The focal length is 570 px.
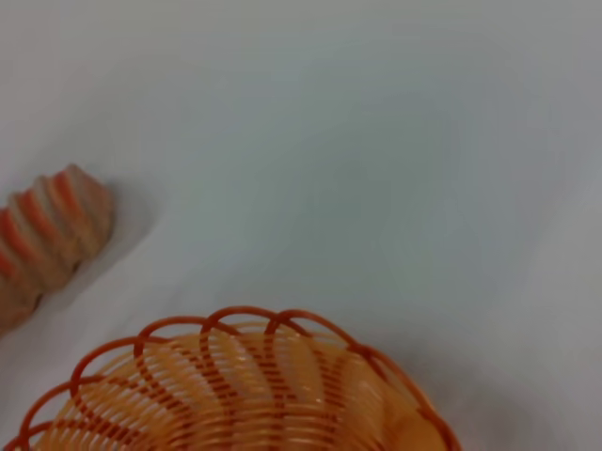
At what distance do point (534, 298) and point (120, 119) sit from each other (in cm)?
29.7

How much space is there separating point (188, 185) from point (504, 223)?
0.186 m

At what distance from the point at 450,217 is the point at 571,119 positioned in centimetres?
7.9

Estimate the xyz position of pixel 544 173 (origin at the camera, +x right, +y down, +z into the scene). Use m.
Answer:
(0.114, -0.026, 0.277)

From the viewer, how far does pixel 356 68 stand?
1.168 ft

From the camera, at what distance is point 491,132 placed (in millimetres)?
299

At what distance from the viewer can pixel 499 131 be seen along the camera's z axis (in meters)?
0.298

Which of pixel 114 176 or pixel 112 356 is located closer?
pixel 112 356

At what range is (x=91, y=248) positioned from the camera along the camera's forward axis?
0.331 metres

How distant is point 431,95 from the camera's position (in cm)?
32.5

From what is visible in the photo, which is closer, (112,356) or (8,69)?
(112,356)

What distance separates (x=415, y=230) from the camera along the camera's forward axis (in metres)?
0.284

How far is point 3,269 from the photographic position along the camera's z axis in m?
0.314

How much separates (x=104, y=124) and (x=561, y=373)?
33.0 cm

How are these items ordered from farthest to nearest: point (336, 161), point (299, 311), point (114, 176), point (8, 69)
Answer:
point (8, 69) → point (114, 176) → point (336, 161) → point (299, 311)

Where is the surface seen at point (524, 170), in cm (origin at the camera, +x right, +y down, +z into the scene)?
(10.6, -2.8, 28.1)

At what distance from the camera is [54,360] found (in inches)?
12.38

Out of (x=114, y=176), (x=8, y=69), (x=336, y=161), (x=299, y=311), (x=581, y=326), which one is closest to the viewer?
(x=581, y=326)

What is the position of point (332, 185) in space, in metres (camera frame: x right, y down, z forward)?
(0.014, -0.023, 0.316)

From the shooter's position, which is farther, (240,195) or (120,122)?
(120,122)

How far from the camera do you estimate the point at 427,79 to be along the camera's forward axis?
33.2 centimetres

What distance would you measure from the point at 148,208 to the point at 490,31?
229 mm

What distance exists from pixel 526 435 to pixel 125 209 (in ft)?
0.841
